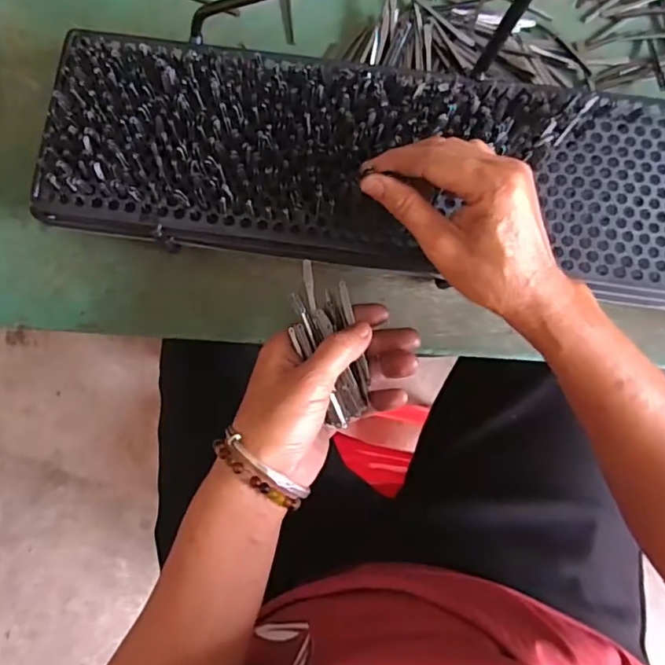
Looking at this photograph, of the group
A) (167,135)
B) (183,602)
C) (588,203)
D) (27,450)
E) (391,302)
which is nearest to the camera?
(183,602)

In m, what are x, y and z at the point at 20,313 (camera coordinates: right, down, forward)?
(-0.250, -0.016, 0.399)

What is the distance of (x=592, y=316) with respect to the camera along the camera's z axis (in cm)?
31.1

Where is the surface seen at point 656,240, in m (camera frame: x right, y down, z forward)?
(0.222, -0.067, 0.386)

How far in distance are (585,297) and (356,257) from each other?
0.490 ft

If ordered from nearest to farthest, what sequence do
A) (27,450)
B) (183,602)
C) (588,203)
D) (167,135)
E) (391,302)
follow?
(183,602), (167,135), (588,203), (391,302), (27,450)

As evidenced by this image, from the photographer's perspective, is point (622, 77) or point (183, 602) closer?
point (183, 602)

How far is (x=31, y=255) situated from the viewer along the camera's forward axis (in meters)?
0.402

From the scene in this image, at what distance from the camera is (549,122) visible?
14.48 inches

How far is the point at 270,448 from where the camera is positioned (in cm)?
29.9

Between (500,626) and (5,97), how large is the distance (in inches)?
21.20

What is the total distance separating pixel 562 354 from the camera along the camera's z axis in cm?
30.2

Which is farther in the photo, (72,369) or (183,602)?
(72,369)

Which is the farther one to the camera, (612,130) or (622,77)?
(622,77)

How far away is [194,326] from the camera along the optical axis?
41.2 cm

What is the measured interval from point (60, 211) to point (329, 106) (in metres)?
0.205

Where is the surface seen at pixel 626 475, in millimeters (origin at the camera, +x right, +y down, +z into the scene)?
(158, 74, 321)

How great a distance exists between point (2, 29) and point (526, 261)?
0.469 meters

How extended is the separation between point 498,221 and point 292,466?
174 millimetres

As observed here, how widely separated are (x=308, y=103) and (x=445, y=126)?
0.095 m

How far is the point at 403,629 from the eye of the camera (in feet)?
1.203

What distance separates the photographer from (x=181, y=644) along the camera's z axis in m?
0.301

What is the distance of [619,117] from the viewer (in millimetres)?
387
